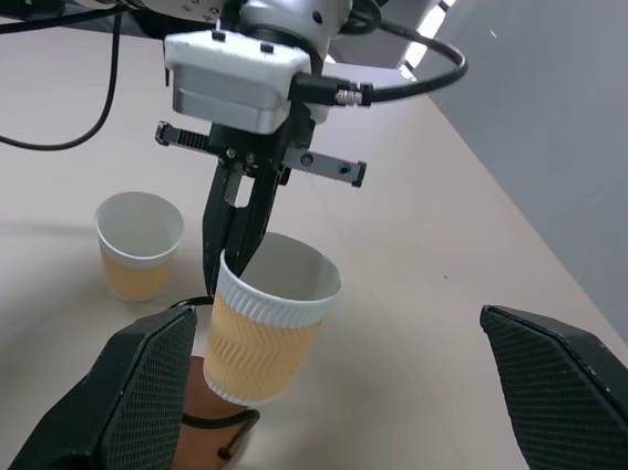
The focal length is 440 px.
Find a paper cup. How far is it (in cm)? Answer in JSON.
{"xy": [139, 226], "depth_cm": 39.4}
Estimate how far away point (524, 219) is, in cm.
73.2
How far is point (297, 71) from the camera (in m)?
0.162
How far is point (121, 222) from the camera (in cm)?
38.3
